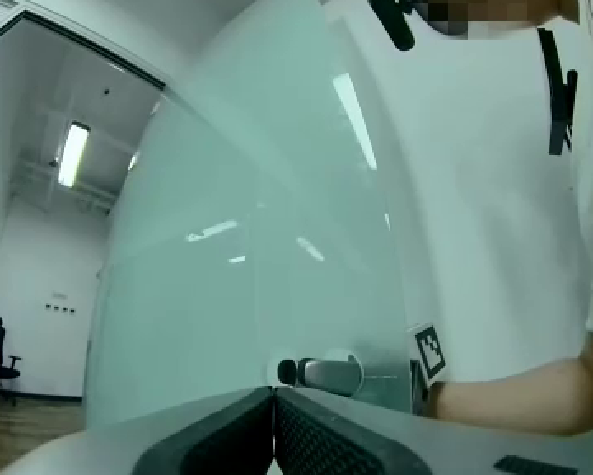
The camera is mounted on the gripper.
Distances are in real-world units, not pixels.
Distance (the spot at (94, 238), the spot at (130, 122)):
2.01 m
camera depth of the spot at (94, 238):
3.35 m
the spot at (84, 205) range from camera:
3.33 m
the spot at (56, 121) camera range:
2.24 m
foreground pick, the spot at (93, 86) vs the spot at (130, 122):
the spot at (93, 86)
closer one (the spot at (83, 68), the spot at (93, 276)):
the spot at (83, 68)
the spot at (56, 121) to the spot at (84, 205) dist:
1.55 m
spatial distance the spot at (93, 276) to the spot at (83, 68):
2.95 m
